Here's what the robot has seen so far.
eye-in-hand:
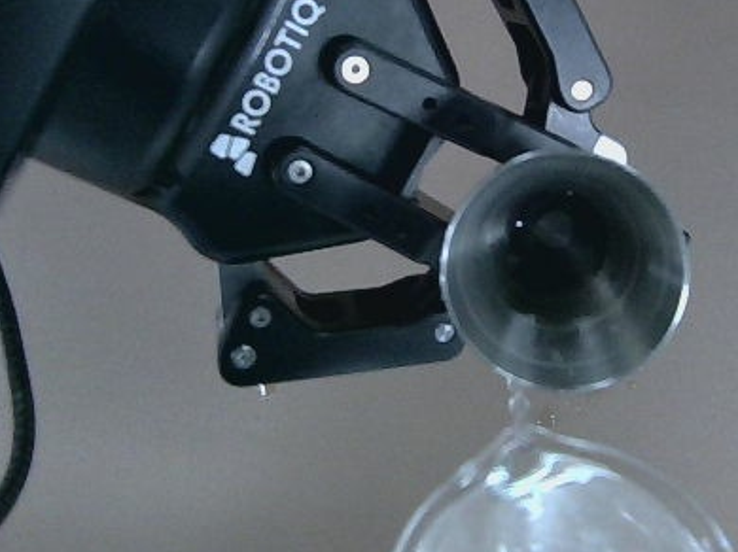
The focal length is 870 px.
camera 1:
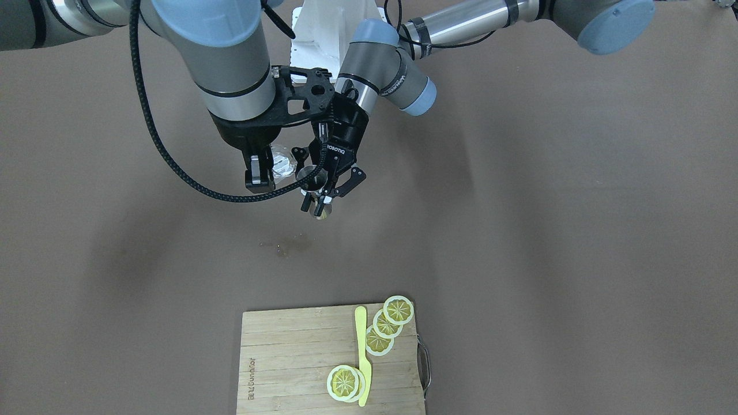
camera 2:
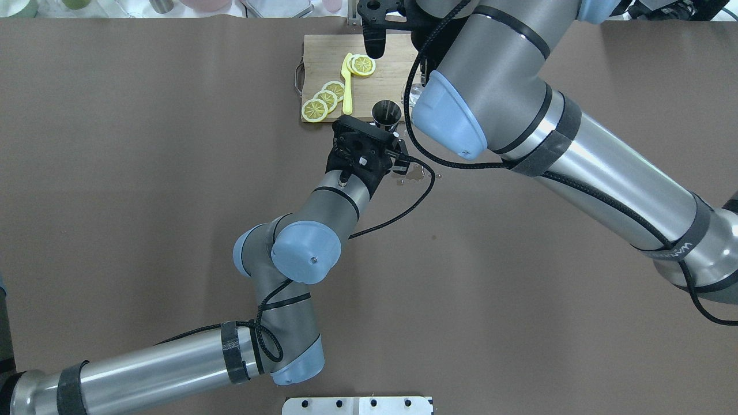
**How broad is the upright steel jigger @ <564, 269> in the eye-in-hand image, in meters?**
0.046 metres.

